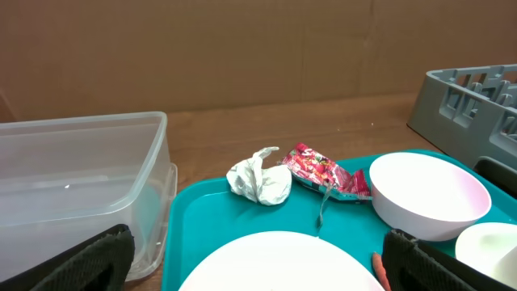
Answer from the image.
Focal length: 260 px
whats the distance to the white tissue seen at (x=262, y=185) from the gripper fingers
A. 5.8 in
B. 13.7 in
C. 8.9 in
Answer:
C
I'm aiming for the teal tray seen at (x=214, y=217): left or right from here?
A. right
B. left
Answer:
B
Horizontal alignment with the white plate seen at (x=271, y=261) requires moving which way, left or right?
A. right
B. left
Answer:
A
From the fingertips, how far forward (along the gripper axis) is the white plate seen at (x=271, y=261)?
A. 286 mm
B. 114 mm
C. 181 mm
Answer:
B
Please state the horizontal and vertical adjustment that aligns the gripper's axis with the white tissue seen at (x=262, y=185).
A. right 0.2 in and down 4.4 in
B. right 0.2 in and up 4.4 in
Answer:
A
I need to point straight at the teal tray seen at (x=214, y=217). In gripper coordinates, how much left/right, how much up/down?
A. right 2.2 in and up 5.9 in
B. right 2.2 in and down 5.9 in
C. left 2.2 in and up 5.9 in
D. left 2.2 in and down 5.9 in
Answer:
D
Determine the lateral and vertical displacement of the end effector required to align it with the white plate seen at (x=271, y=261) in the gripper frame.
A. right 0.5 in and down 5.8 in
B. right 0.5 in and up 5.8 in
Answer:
A
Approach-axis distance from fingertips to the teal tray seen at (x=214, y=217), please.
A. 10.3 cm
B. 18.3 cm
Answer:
B
